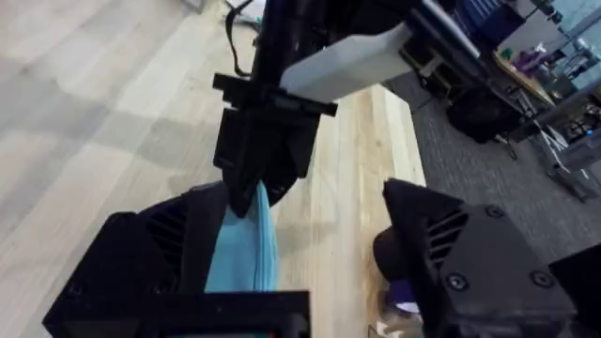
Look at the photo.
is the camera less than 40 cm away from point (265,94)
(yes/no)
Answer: yes
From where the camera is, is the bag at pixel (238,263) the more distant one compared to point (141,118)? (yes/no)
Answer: no
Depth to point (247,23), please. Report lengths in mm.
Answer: 684
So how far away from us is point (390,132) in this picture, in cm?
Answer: 75.3
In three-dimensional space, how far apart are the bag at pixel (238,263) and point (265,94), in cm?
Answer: 14.9
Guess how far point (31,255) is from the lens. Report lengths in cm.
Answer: 27.8
